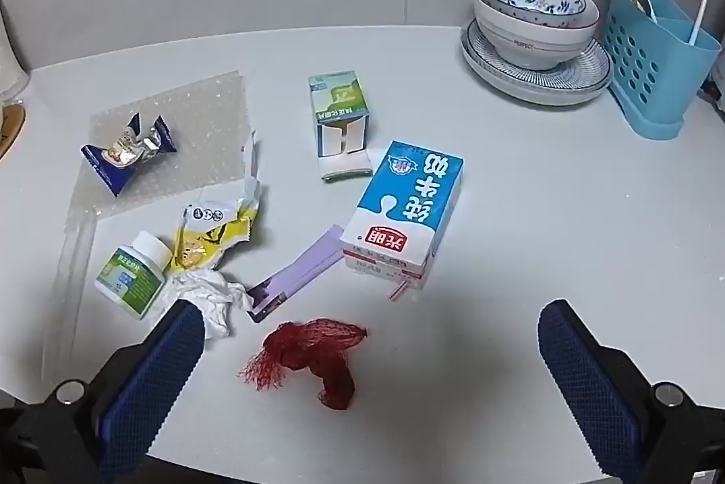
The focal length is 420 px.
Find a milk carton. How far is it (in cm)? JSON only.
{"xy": [392, 233], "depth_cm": 30.0}
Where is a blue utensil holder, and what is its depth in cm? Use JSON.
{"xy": [659, 75], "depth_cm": 35.5}
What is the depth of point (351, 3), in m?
0.526
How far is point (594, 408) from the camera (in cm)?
7.2
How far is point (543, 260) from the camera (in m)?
0.325
